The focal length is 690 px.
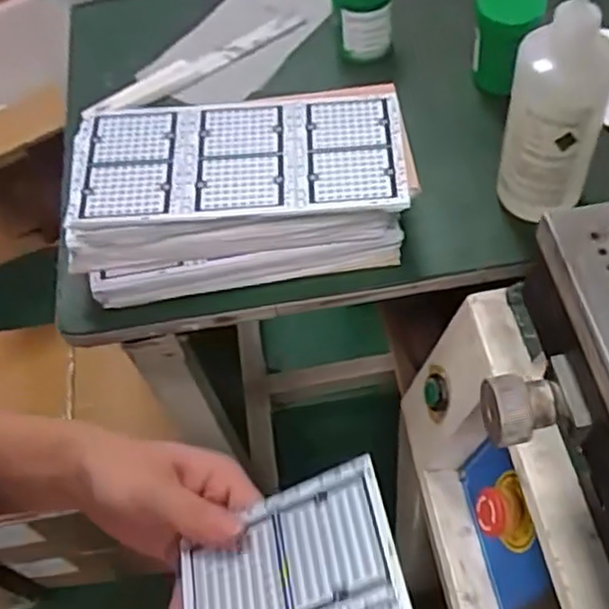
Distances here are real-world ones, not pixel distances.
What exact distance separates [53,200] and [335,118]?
725mm

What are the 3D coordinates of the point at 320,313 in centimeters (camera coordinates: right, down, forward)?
(3.1, 2.0, 119.4)

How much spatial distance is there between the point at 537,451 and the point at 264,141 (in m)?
0.312

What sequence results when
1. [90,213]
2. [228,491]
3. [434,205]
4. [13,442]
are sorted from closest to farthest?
[228,491] < [13,442] < [90,213] < [434,205]

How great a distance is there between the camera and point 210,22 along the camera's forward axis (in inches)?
32.05

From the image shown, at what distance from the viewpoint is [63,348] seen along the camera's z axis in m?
1.112

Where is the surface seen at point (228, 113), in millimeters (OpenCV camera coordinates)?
(-55, -144, 582)

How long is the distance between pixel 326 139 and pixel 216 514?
315 millimetres

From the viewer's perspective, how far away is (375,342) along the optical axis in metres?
1.213

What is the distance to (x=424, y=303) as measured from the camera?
114.2 centimetres

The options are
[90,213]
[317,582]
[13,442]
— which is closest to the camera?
[317,582]

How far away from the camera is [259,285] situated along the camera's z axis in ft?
1.938

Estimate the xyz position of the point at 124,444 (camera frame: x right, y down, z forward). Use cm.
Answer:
(-10.3, 8.3, 40.9)

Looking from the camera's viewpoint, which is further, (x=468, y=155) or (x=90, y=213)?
(x=468, y=155)

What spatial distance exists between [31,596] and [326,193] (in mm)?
930

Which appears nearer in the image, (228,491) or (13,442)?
(228,491)

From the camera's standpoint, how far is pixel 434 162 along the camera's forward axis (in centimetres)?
65.9

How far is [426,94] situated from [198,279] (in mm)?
317

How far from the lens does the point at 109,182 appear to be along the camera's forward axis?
21.94 inches

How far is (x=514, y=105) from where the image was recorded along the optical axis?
1.756ft

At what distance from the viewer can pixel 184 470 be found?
0.387m

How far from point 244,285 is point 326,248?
0.077m

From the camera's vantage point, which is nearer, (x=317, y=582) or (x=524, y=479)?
(x=317, y=582)
